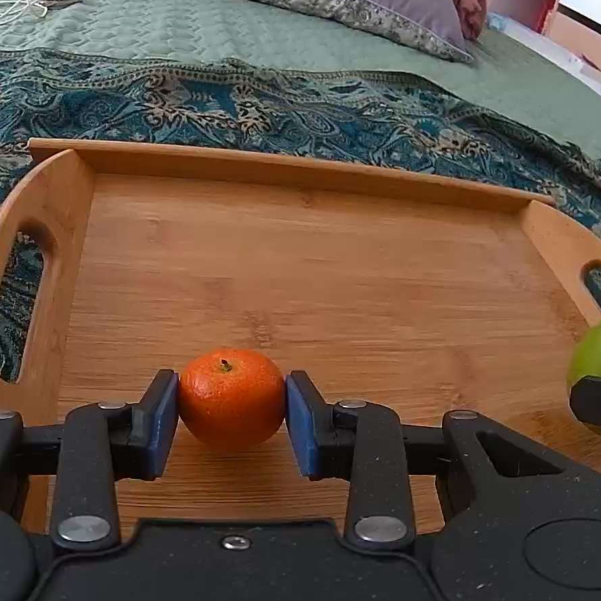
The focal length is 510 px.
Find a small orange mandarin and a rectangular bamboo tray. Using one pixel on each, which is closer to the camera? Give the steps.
Small orange mandarin: at (230, 406), depth: about 13.8 cm
Rectangular bamboo tray: at (305, 266), depth: about 25.2 cm
Compare the depths: 13.8 < 25.2
Closer: small orange mandarin
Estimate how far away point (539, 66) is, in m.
0.867
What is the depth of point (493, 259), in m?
0.286
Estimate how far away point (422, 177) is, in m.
0.314
